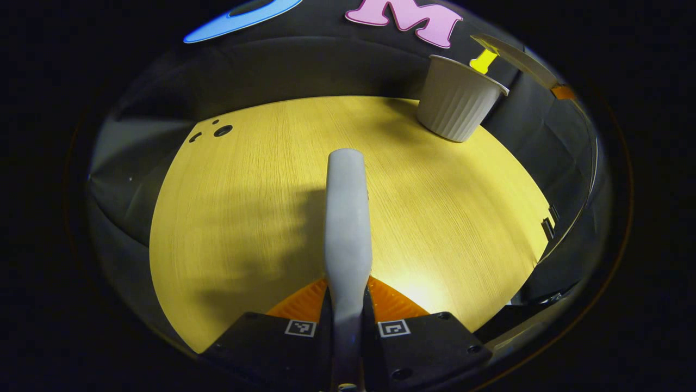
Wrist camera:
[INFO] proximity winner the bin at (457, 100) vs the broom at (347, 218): The broom.
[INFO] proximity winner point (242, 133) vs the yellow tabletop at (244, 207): The yellow tabletop at (244, 207).
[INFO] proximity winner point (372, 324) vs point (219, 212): Point (372, 324).
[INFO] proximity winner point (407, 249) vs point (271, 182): Point (407, 249).
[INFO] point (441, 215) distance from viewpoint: 8.8 in.
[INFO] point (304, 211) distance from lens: 8.3 in.
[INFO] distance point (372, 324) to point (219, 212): 9.3 in.
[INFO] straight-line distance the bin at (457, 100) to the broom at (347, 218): 12.8 in.
